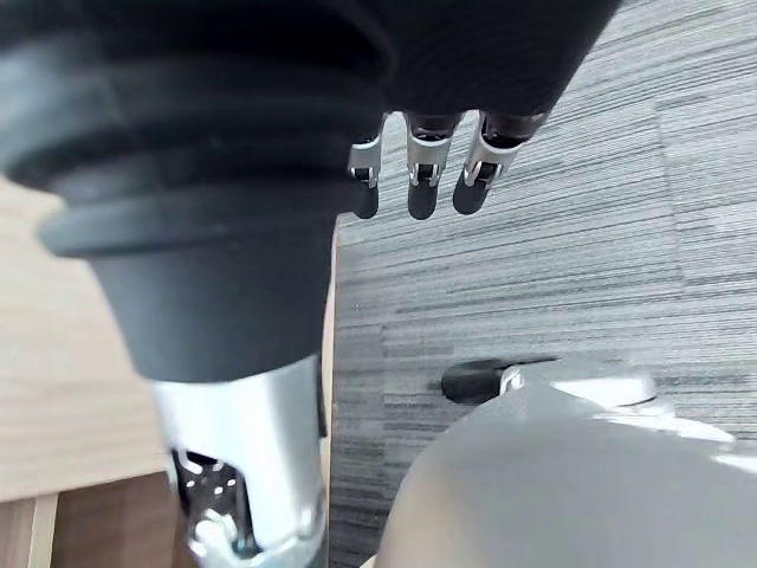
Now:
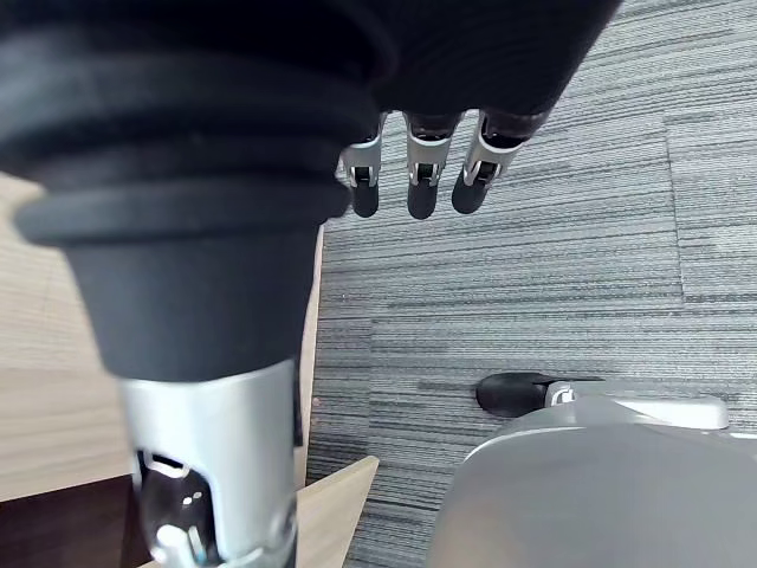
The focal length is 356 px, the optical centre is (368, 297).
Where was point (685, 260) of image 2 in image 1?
[684, 244]
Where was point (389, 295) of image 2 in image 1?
[397, 301]
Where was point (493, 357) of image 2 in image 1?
[497, 354]
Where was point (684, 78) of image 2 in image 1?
[674, 62]
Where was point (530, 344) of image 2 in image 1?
[532, 339]
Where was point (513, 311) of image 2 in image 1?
[514, 308]
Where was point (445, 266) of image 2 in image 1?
[448, 270]
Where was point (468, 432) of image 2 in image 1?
hidden
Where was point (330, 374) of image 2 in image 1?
[347, 380]
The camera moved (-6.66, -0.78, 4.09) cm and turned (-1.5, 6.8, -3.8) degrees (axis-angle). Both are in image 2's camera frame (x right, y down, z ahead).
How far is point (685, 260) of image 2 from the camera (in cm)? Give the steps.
Match in image 1: (684, 244)
Lens distortion: small
With the camera's turn undone = (684, 244) rotated by (1.5, -6.8, 3.8) degrees = (619, 258)
Disparity in x = 619 − 685 = -66 px
Pixels from centre = 619 − 368 = 251 px
Depth = (focal length × move right − pixels from centre × move ahead) ÷ disparity = (356 × (-6.66) − 251 × 4.09) ÷ (-66) = (-2370.96 − 1026.59) ÷ (-66) = -3397.55 ÷ (-66) = 51.5 cm
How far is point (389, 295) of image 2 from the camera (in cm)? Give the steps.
Match in image 1: (397, 301)
Lens distortion: small
With the camera's turn undone = (397, 301) rotated by (1.5, -6.8, 3.8) degrees = (355, 292)
Disparity in x = 355 − 389 = -34 px
Pixels from centre = 355 − 368 = -13 px
Depth = (focal length × move right − pixels from centre × move ahead) ÷ disparity = (356 × (-6.66) − (-13) × 4.09) ÷ (-34) = (-2370.96 − (-53.17)) ÷ (-34) = -2317.79 ÷ (-34) = 68.2 cm
